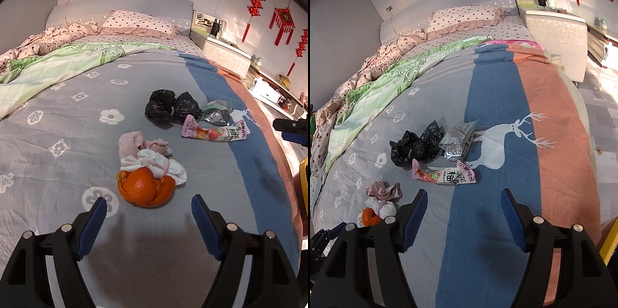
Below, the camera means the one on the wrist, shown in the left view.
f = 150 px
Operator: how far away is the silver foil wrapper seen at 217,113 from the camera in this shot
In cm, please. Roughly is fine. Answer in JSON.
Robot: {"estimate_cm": 28}
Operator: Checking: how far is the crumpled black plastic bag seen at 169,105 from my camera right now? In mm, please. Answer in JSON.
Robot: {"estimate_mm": 266}
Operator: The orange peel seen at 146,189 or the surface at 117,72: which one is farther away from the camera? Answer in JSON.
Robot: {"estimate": "surface at 117,72"}
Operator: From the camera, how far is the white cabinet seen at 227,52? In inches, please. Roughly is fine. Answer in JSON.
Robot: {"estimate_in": 34}
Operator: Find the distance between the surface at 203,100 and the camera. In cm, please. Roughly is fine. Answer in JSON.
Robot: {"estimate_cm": 33}
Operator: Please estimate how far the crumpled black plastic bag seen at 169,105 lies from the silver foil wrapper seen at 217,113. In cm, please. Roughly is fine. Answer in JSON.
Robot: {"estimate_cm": 10}
